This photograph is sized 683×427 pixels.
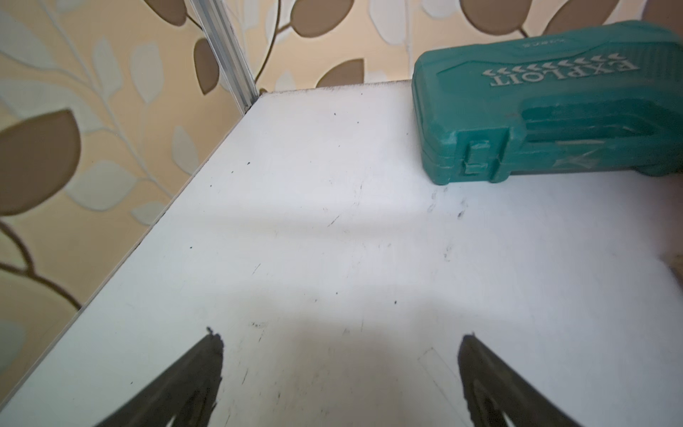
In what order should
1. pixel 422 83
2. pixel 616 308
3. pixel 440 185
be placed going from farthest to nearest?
pixel 422 83, pixel 440 185, pixel 616 308

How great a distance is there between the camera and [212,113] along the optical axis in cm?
41.0

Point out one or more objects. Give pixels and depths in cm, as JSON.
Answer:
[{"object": "case", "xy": [546, 111], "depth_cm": 20.2}]

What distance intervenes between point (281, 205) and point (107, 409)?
0.184 m

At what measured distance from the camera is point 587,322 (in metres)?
0.142

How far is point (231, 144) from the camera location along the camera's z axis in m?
0.343

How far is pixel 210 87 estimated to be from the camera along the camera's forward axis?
0.404 meters

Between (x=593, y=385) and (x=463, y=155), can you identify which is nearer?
(x=593, y=385)

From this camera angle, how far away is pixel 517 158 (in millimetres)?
192

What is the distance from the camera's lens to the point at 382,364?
14.6cm

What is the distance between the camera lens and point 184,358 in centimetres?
7.8

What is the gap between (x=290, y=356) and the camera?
157mm

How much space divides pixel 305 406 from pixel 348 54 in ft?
1.495

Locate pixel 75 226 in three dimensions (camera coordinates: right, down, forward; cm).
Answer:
(-27.4, 1.3, 24.5)

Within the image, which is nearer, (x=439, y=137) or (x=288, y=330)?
(x=288, y=330)

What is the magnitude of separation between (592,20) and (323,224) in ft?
1.547

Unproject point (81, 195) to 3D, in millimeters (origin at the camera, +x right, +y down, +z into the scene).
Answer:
(-272, -18, 249)

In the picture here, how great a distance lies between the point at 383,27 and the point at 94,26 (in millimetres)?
363
